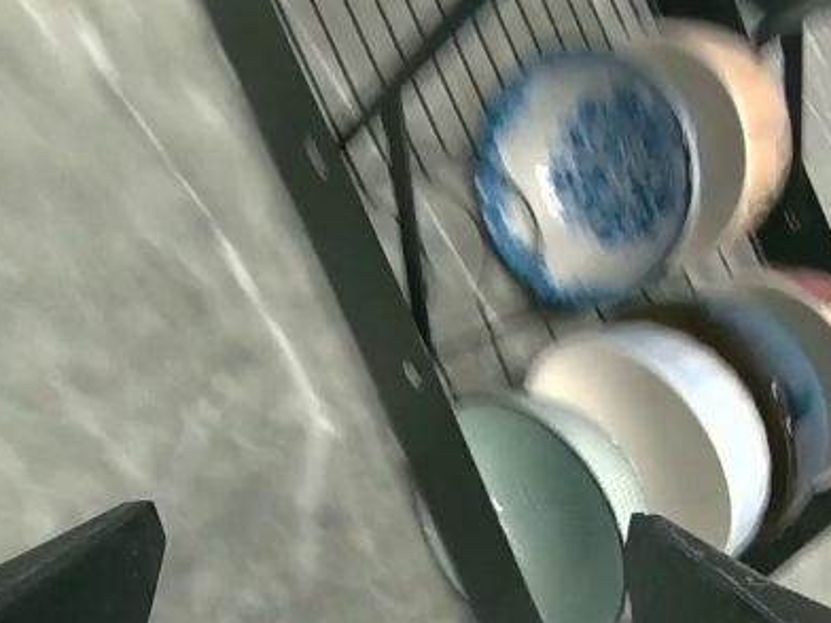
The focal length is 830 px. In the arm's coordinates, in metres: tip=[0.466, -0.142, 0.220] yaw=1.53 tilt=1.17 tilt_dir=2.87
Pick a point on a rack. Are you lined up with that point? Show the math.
Rack: at (369, 30)
Spot straight below the gripper: (158, 578)
Gap right in the picture: about 0.079 m
Gap up in the picture: about 0.280 m
Picture right, in the arm's axes = (cos(yaw), sin(yaw)) = (cos(1.53), sin(1.53)) = (0.041, 0.999)
Picture up, in the arm's axes = (-sin(yaw), cos(yaw)) = (-0.999, 0.041)
Move = gap right * picture right + gap up * picture up = 0.079 * (0.041, 0.999) + 0.280 * (-0.999, 0.041) = (-0.276, 0.090) m
Target = tip + move = (0.466, -0.142) + (-0.276, 0.090) = (0.190, -0.052) m
Length of the move = sqrt((-0.276)^2 + 0.090^2) = 0.290 m
Lined up (within 0.02 m)? 0.290 >= 0.02, so no
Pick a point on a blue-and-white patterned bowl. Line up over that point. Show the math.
Blue-and-white patterned bowl: at (586, 174)
Spot straight below the gripper: (158, 578)
Gap right in the picture: about 0.185 m
Gap up in the picture: about 0.209 m
Picture right, in the arm's axes = (cos(yaw), sin(yaw)) = (cos(1.53), sin(1.53)) = (0.041, 0.999)
Picture up, in the arm's axes = (-sin(yaw), cos(yaw)) = (-0.999, 0.041)
Move = gap right * picture right + gap up * picture up = 0.185 * (0.041, 0.999) + 0.209 * (-0.999, 0.041) = (-0.201, 0.193) m
Target = tip + move = (0.466, -0.142) + (-0.201, 0.193) = (0.265, 0.051) m
Length of the move = sqrt((-0.201)^2 + 0.193^2) = 0.279 m
Lined up to begin with (within 0.02 m)? 0.279 >= 0.02, so no
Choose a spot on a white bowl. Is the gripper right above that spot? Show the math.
White bowl: at (647, 382)
Spot straight below the gripper: (158, 578)
Gap right in the picture: about 0.162 m
Gap up in the picture: about 0.080 m
Picture right, in the arm's axes = (cos(yaw), sin(yaw)) = (cos(1.53), sin(1.53)) = (0.041, 0.999)
Picture up, in the arm's axes = (-sin(yaw), cos(yaw)) = (-0.999, 0.041)
Move = gap right * picture right + gap up * picture up = 0.162 * (0.041, 0.999) + 0.080 * (-0.999, 0.041) = (-0.073, 0.165) m
Target = tip + move = (0.466, -0.142) + (-0.073, 0.165) = (0.393, 0.023) m
Length of the move = sqrt((-0.073)^2 + 0.165^2) = 0.180 m
Lined up (within 0.02 m)? 0.180 >= 0.02, so no
